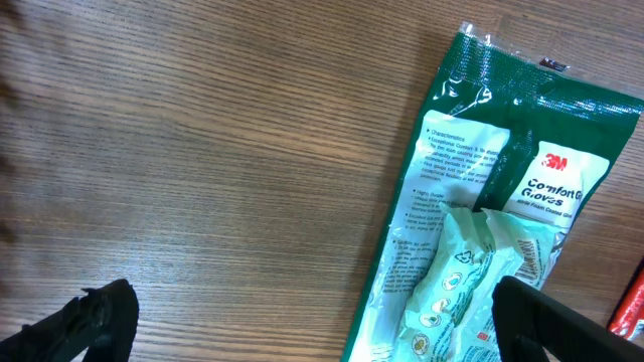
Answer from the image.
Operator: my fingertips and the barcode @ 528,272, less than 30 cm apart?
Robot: yes
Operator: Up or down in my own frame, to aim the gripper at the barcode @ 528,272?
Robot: down
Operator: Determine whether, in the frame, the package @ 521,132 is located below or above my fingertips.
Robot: above
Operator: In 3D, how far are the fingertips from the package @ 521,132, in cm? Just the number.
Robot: 16
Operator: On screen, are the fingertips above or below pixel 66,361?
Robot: above
